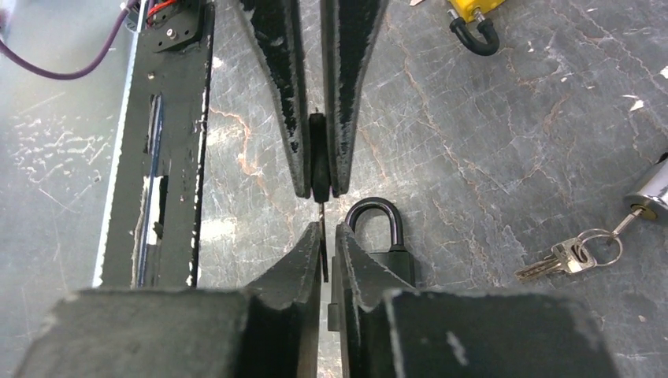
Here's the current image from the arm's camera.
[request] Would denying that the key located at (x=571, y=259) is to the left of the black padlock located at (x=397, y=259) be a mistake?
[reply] No
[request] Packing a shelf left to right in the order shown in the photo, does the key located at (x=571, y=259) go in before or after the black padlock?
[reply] After
